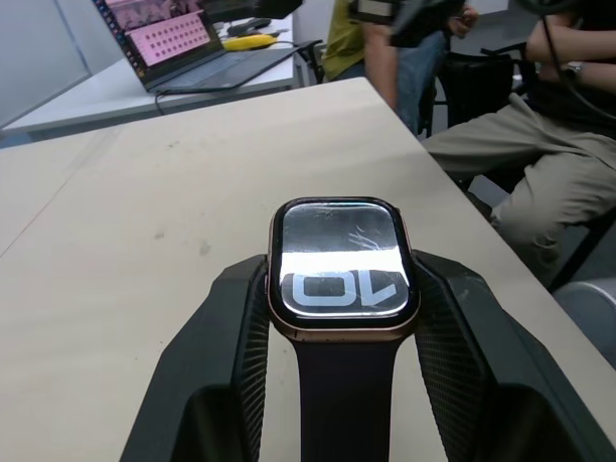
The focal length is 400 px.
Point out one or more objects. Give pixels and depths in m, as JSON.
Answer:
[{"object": "watch", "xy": [342, 256], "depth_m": 0.095}]

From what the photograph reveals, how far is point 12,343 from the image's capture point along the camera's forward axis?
0.251m

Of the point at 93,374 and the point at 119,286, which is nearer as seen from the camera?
the point at 93,374

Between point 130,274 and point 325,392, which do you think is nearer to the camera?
point 325,392

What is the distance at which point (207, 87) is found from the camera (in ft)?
2.966

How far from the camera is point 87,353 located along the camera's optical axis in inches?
9.19

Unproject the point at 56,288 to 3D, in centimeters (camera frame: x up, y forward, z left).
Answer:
(-4.3, 29.2, 18.8)

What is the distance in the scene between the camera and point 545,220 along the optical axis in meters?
0.879

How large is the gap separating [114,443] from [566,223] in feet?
3.201

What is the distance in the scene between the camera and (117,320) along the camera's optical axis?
253mm

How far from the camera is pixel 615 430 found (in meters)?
0.152

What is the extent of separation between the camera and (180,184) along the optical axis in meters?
0.406

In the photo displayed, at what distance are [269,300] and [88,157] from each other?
530 millimetres

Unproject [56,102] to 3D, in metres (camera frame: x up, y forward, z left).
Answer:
(0.347, 1.046, 0.676)

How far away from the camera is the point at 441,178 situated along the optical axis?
333 millimetres

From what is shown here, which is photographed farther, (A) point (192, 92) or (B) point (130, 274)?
(A) point (192, 92)

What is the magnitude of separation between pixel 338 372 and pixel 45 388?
0.207 metres

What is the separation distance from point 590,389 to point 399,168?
0.234 metres
